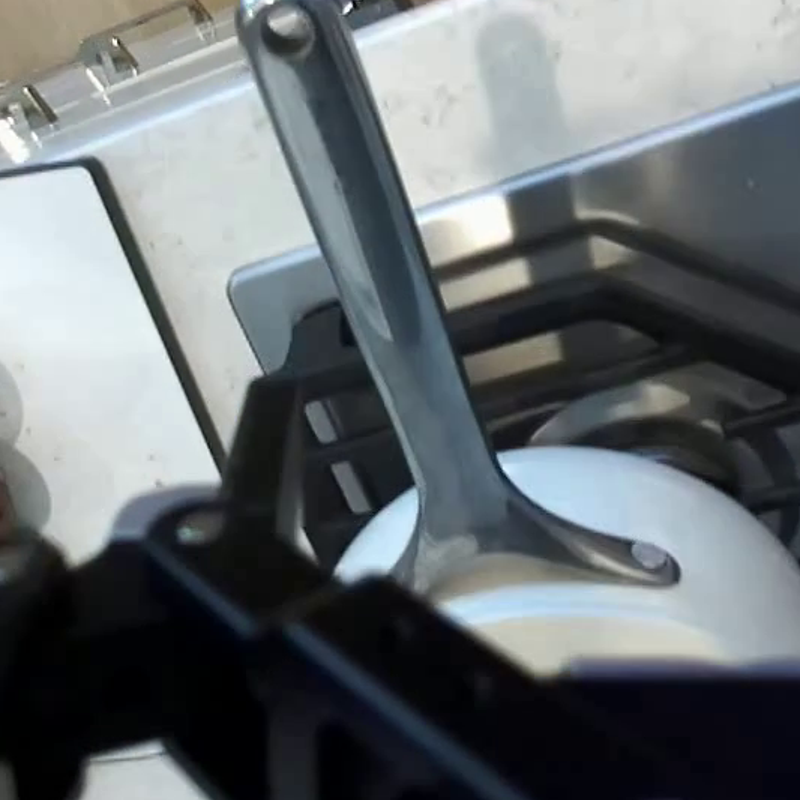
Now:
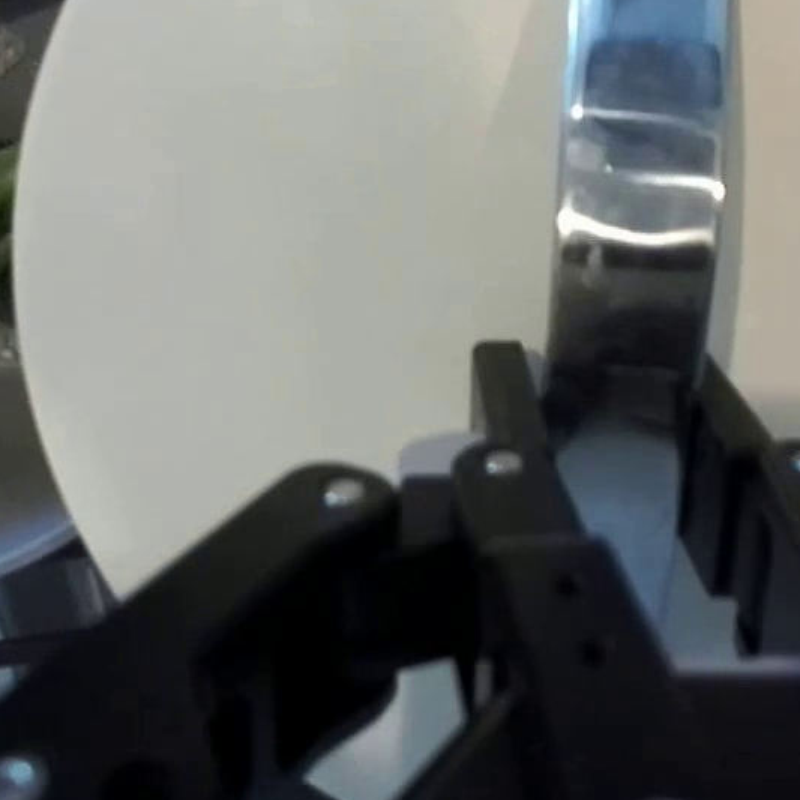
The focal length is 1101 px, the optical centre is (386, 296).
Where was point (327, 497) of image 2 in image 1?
on the gripper
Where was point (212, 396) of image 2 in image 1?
out of view
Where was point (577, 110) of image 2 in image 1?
out of view
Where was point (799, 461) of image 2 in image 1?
on the gripper
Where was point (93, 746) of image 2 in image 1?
on the gripper
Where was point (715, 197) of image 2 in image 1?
out of view
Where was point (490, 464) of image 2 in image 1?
on the gripper
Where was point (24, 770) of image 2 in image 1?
on the gripper
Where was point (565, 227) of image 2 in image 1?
out of view
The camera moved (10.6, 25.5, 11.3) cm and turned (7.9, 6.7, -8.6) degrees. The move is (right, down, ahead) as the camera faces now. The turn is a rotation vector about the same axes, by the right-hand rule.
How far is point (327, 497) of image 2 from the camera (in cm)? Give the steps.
Match in image 1: it moves with the camera, so can't triangulate
Estimated depth ≈ 11.8 cm
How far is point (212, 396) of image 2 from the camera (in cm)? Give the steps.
Match in image 1: out of view, so can't triangulate
Estimated depth ≈ 19.0 cm
